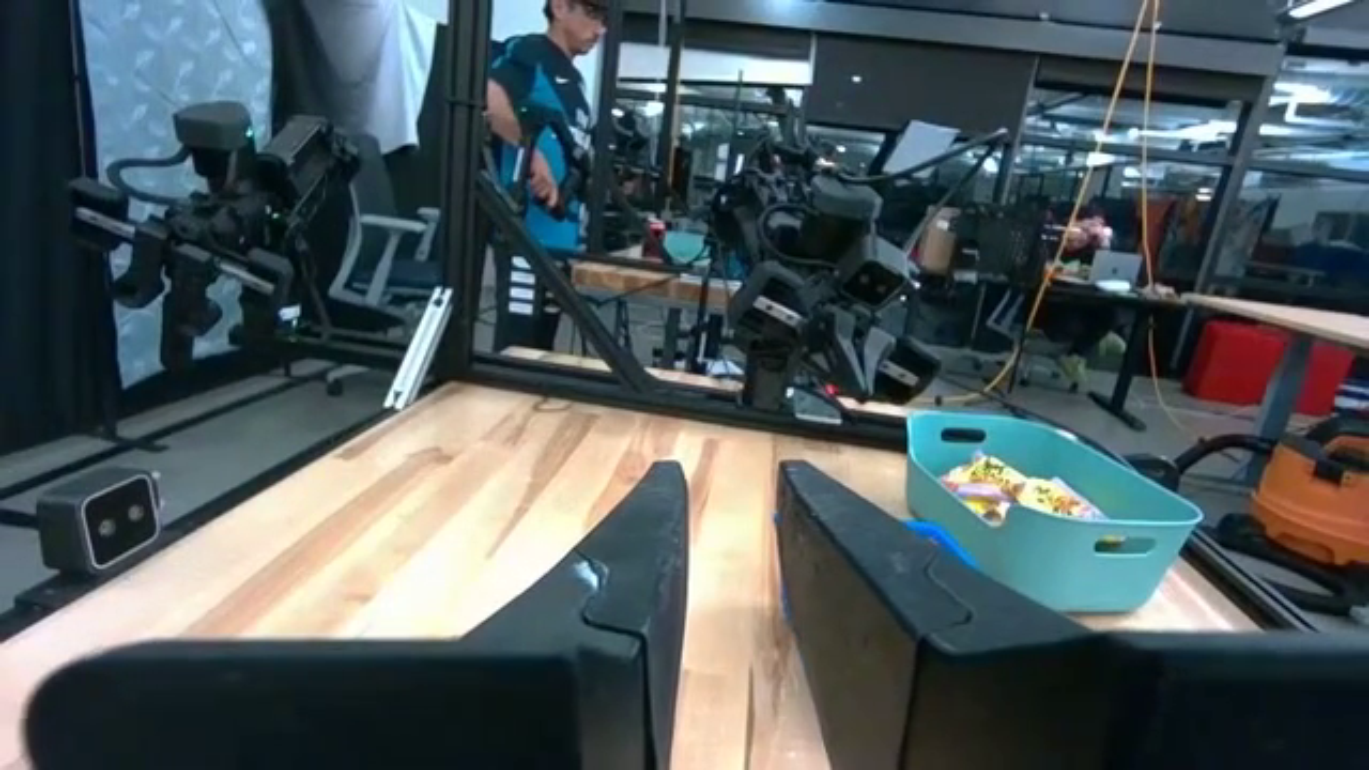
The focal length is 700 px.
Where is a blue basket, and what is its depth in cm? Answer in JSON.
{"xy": [1081, 565], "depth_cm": 44.9}
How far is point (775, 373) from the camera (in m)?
0.743
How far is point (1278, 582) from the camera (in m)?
2.343
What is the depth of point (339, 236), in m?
3.070
